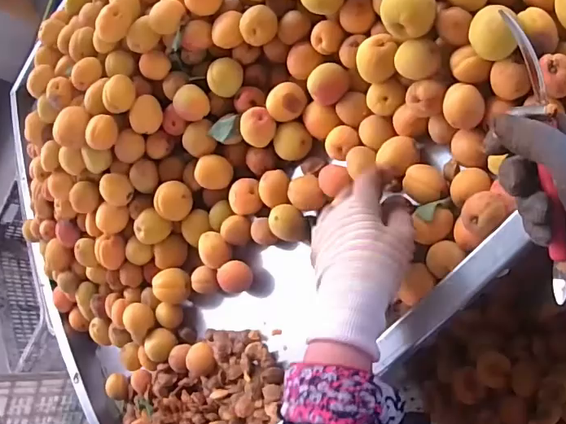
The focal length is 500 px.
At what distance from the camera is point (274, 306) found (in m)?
0.553

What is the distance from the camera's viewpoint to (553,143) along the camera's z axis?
254 millimetres

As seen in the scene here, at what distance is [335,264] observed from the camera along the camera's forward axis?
36.8 cm

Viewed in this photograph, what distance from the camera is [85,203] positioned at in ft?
2.075

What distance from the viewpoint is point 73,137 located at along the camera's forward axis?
1.918 ft

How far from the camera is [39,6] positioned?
284.8 cm

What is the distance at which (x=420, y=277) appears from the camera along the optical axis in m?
0.416

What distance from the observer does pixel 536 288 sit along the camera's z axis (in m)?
0.557

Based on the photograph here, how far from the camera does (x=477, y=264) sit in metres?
0.367
